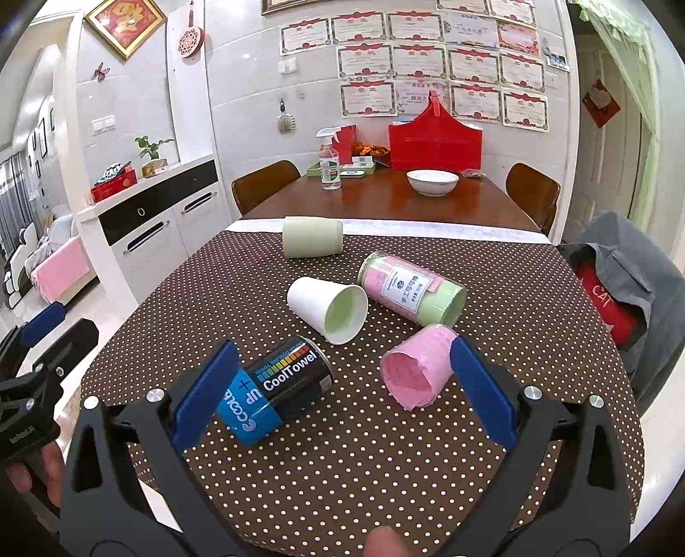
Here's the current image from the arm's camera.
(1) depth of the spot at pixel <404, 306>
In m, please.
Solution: 0.311 m or so.
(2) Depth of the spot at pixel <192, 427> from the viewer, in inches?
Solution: 2.6 in or so.
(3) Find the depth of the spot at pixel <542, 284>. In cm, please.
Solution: About 36.6 cm from the camera.
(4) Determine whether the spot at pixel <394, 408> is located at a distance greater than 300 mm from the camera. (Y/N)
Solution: N.
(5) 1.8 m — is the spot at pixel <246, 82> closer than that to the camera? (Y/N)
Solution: Y.
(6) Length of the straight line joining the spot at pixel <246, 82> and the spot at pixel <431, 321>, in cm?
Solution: Somewhere around 156.0 cm.
